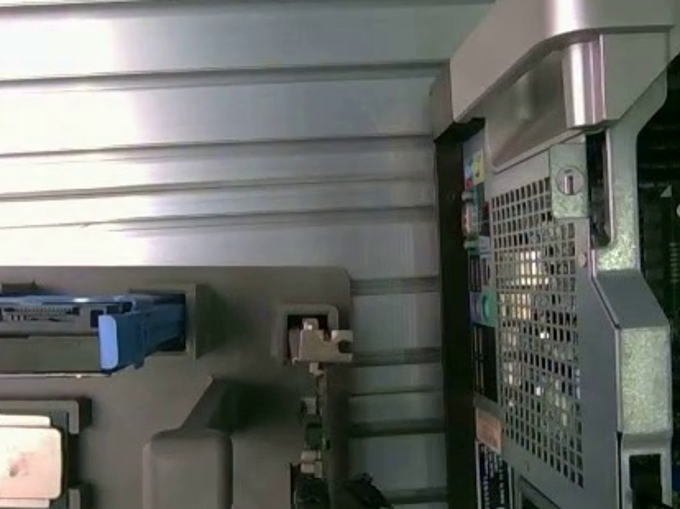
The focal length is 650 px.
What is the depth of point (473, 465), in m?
0.349
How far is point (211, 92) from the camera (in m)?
0.356
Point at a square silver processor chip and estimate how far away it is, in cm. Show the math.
Position in the image: (22, 457)
Endpoints: (22, 414), (22, 508)
Span in the image = 508 - 414 = 94 px
Physical span ≈ 4.9 cm
Depth = focal length · physical span / span in the image = 650 · 4.9 / 94 = 33.9 cm
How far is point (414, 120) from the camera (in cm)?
35.8
